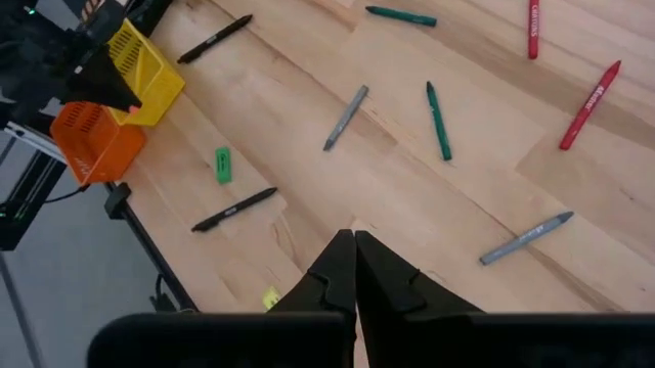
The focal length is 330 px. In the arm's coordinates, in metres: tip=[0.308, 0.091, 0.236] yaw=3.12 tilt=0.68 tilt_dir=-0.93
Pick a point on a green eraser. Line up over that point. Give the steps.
Green eraser: pixel (222, 163)
Going straight down, the gripper lands at: (447, 240)
Error right in the picture: about -0.285 m
Error up in the picture: about 0.104 m
Picture right, in the arm's axes = (cos(yaw), sin(yaw)) = (cos(3.12), sin(3.12)) = (-1.000, 0.022)
Picture up, in the arm's axes = (-sin(yaw), cos(yaw)) = (-0.022, -1.000)
Move = error right * picture right + error up * picture up = -0.285 * (-1.000, 0.022) + 0.104 * (-0.022, -1.000) = (0.283, -0.110) m
Target = tip + move = (0.308, 0.091) + (0.283, -0.110) = (0.591, -0.019) m
Length of the move = sqrt(0.283^2 + (-0.110)^2) = 0.304 m
Lined up before moving (within 0.02 m)? 0.304 >= 0.02, so no
